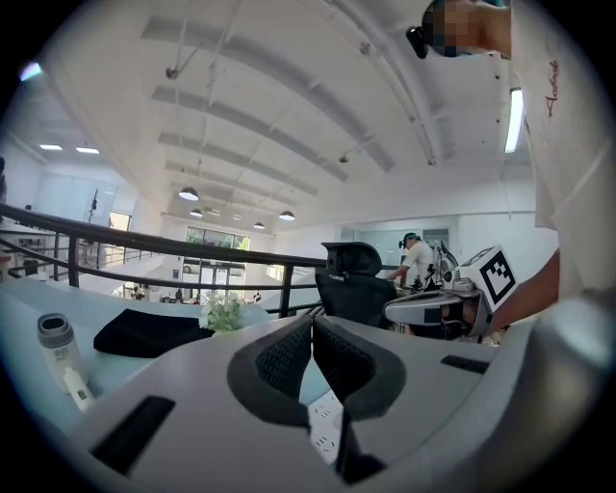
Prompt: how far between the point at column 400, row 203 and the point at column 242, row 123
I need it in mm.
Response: 4127 mm

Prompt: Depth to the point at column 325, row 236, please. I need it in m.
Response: 4.848 m

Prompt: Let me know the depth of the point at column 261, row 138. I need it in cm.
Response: 304.1 cm

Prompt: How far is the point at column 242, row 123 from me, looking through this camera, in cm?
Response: 244.0 cm

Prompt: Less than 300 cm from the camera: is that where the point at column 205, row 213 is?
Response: No

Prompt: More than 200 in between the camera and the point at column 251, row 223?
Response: Yes

